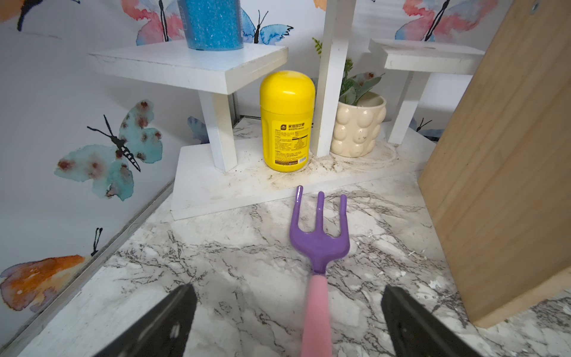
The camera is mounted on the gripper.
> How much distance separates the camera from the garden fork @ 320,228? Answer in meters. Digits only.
0.243
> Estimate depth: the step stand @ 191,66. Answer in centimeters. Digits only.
16.4
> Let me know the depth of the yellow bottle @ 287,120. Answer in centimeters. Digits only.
25.1
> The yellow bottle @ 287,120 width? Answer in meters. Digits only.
0.067
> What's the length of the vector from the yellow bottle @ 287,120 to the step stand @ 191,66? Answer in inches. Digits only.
4.7
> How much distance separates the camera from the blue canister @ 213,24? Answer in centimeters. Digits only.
20.5
